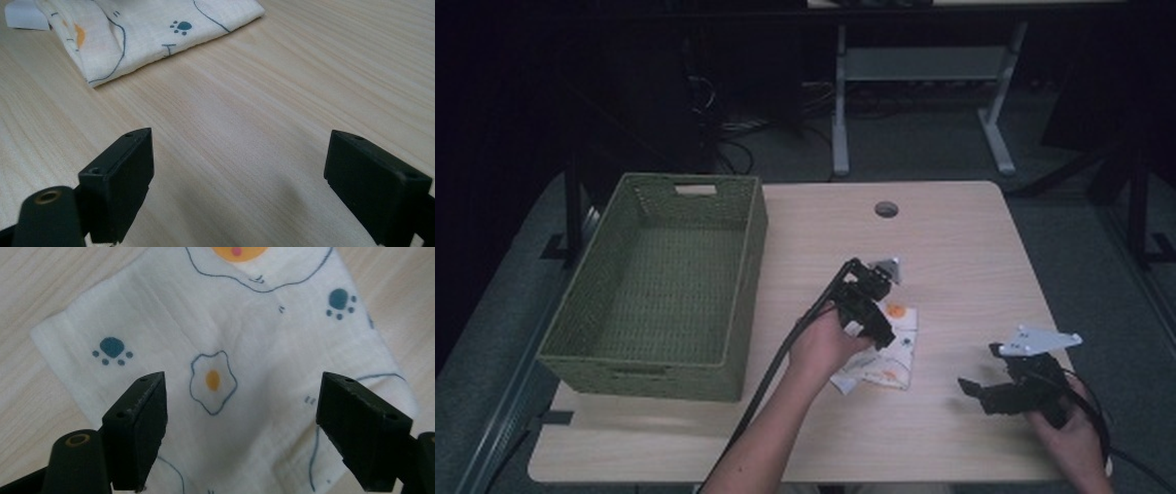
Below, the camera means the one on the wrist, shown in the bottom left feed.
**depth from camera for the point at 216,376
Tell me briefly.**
Close to 0.137 m.

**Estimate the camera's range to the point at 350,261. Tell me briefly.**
Looks like 0.136 m.

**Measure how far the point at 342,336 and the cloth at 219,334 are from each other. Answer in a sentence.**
They're about 0.069 m apart.

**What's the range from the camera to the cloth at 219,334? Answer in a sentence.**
That's 0.135 m.

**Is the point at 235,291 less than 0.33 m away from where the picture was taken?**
Yes

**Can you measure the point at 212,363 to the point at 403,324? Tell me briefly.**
Somewhere around 0.112 m.

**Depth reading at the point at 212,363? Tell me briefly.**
About 0.136 m.

